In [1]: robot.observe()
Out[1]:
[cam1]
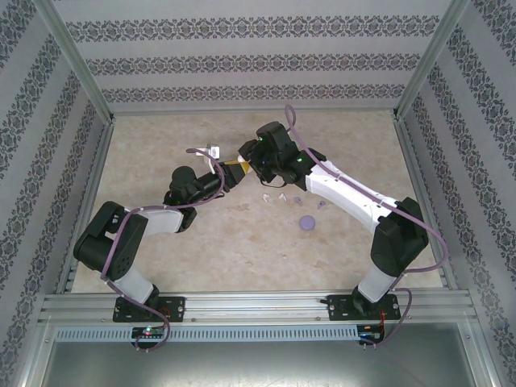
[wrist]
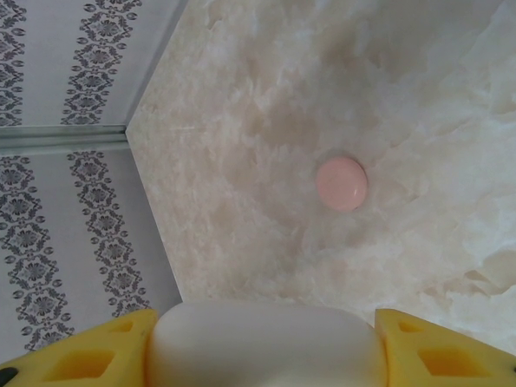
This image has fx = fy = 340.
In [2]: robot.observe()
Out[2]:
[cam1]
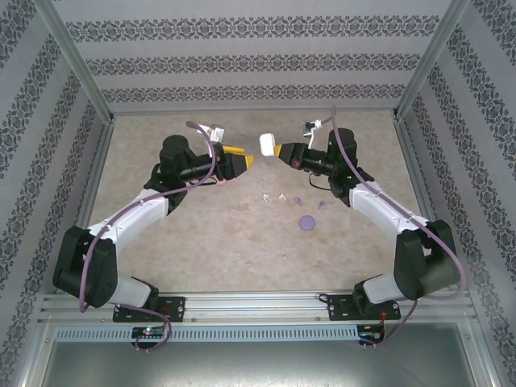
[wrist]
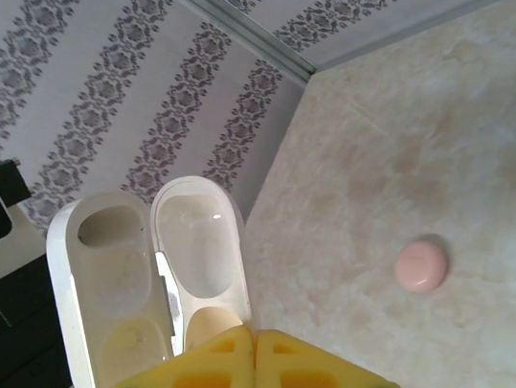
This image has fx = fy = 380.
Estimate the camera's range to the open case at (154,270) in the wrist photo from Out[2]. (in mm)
97 millimetres
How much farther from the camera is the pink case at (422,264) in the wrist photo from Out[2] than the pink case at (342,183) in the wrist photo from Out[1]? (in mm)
50 millimetres
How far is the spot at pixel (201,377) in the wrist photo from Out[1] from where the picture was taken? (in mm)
70 millimetres
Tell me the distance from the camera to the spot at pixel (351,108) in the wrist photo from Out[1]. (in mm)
295 millimetres
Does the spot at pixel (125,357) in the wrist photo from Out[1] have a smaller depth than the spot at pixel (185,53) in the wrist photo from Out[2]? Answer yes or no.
yes
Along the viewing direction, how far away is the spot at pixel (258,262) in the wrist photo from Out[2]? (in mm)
640 millimetres
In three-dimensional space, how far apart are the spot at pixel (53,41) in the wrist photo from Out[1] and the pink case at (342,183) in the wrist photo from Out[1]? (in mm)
461 millimetres
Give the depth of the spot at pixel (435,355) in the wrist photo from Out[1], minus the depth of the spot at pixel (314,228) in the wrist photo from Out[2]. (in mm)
-478 millimetres
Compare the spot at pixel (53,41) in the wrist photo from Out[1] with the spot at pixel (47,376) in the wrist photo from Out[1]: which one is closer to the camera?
the spot at pixel (47,376) in the wrist photo from Out[1]
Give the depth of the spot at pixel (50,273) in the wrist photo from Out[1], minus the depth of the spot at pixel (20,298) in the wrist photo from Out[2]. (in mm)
407 millimetres
